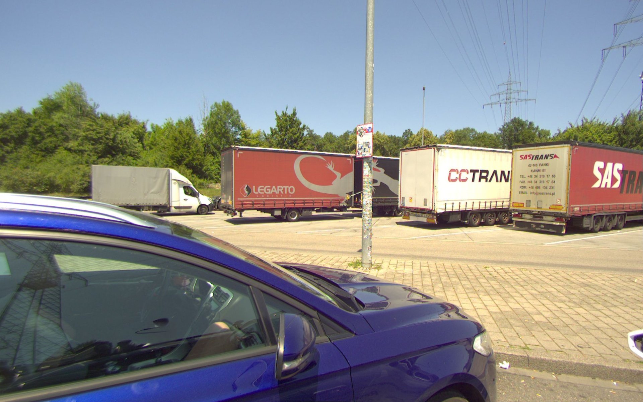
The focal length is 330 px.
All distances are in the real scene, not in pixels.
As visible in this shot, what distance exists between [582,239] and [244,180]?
1537 centimetres

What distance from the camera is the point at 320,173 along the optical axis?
786 inches

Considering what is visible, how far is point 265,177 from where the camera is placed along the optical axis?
18.2 m

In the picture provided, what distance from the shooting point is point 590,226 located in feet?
51.9

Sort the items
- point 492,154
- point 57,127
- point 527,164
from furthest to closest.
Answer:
point 57,127, point 492,154, point 527,164

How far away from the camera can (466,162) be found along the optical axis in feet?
55.6

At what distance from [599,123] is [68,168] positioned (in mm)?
54071

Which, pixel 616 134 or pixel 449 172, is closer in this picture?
pixel 449 172

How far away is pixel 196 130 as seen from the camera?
150ft

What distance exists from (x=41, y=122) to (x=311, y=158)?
4022 cm

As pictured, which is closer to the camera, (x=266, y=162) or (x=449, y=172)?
(x=449, y=172)

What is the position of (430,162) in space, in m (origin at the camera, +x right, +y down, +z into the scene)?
(5.11, -1.87, 15.84)

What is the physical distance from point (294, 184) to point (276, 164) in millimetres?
1542

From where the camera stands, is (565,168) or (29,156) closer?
(565,168)

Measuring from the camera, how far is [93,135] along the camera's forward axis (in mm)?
35802

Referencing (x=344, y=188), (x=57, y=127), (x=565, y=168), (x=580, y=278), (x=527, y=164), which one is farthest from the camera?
(x=57, y=127)

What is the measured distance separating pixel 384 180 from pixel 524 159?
8.84 meters

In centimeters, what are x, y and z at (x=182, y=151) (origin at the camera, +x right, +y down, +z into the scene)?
(-1570, -551, 3653)

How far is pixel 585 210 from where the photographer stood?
599 inches

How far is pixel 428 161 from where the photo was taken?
16010 mm

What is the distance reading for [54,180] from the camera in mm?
28070

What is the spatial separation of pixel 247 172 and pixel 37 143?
36.0 meters

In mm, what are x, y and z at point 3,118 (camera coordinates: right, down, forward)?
(-36570, -9331, 37667)
